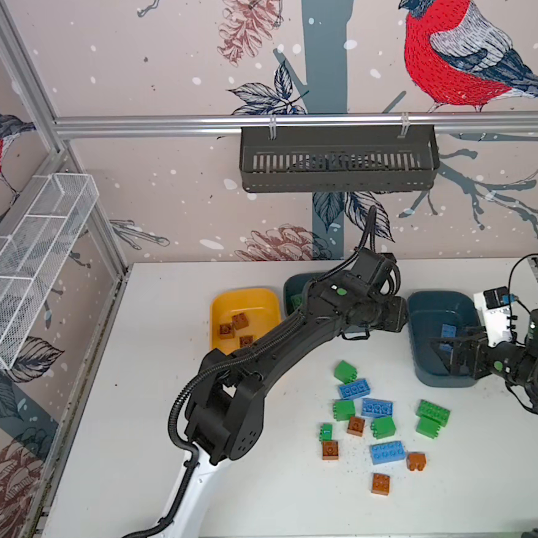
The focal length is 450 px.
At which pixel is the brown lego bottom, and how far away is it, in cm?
(381, 483), 83.9 cm
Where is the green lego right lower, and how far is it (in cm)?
(426, 426), 93.2 cm
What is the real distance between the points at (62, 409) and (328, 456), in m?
0.616
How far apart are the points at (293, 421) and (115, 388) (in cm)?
41.7
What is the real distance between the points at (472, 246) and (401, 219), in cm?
22.8
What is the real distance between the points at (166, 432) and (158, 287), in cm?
78.5
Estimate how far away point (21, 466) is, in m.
0.867
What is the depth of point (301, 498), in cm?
84.6
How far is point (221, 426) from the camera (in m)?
0.570
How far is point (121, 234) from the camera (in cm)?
121.7
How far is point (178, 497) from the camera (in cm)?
60.6
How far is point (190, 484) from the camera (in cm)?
60.2
